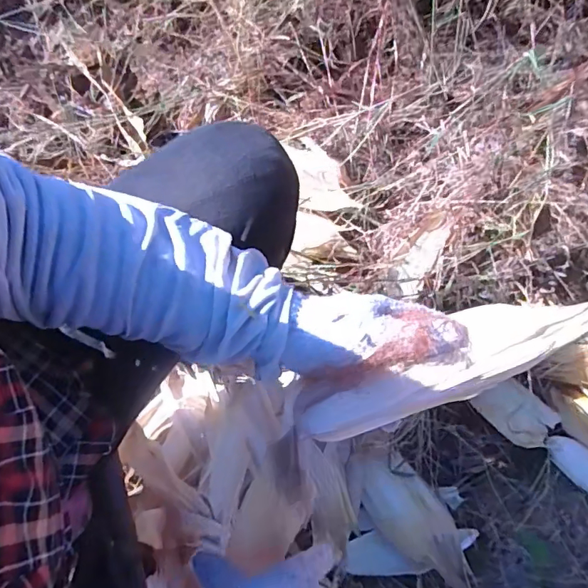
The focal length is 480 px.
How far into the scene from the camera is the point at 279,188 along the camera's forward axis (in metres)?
0.411

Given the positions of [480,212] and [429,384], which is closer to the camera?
[429,384]

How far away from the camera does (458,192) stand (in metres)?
0.800

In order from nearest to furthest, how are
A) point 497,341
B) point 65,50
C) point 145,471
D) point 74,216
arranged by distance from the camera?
point 74,216
point 497,341
point 145,471
point 65,50

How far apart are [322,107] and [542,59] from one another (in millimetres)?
422

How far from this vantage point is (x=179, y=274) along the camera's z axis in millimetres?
352

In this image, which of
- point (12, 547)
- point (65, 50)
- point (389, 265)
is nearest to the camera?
point (12, 547)

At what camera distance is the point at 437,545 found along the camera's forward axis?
69.4 cm

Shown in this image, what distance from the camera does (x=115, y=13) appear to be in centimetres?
91.3

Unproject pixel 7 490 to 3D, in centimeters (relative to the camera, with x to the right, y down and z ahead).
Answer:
(-14.6, 9.9, 24.4)

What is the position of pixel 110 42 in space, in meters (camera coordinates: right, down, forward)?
(-0.368, -0.505, 0.946)

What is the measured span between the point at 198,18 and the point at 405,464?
0.849m

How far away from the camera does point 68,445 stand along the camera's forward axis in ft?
1.219

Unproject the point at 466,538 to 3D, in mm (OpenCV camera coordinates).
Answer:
(245, 348, 709)

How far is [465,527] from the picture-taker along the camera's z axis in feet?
2.378

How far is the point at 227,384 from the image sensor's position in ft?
2.437

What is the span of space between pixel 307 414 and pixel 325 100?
2.103ft

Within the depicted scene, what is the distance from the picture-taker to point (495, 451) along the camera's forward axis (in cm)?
76.4

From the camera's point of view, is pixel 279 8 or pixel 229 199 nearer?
pixel 229 199

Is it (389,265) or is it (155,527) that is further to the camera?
(389,265)

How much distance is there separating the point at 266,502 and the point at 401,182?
533 mm

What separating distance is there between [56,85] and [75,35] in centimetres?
10.4

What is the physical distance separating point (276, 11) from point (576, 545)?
93.9 cm
